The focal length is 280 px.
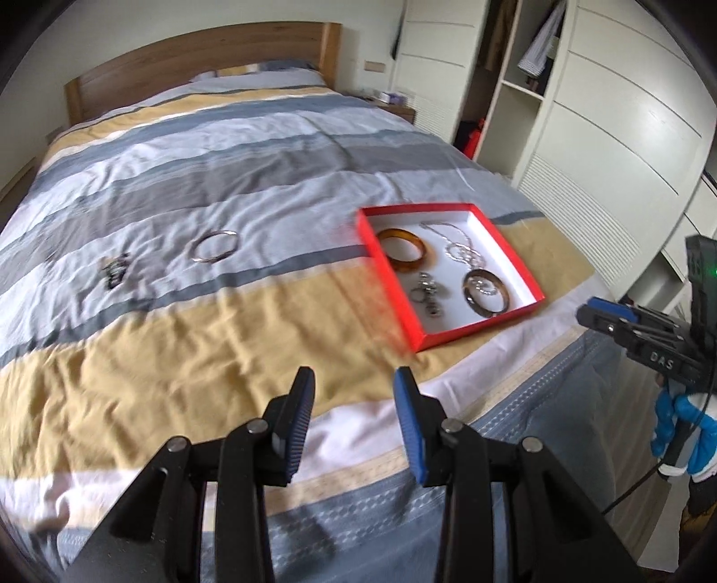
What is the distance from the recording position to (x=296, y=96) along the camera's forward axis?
3.319 ft

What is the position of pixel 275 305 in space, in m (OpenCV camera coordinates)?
(-0.085, 0.003, 0.287)

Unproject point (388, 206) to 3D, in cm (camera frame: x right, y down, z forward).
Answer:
(4.7, -13.5, 37.5)

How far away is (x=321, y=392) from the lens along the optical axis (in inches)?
9.31

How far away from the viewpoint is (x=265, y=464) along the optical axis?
0.06 meters

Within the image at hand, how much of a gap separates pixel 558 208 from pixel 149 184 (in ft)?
4.83

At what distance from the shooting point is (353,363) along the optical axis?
0.840 ft

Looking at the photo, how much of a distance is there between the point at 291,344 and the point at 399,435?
132 millimetres

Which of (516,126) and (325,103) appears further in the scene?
(516,126)

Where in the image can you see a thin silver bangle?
(213, 245)

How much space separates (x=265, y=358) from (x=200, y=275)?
14.7cm

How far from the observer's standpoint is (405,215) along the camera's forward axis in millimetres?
395

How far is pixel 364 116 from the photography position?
80.5 centimetres

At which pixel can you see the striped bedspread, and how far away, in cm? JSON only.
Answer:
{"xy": [179, 340], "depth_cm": 24.3}

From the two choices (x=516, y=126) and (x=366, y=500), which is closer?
(x=366, y=500)

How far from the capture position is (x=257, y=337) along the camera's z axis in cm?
25.9

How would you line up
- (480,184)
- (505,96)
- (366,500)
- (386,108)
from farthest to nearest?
(386,108) > (505,96) > (480,184) > (366,500)

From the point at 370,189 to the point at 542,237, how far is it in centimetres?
35.7

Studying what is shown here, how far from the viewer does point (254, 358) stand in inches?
9.69
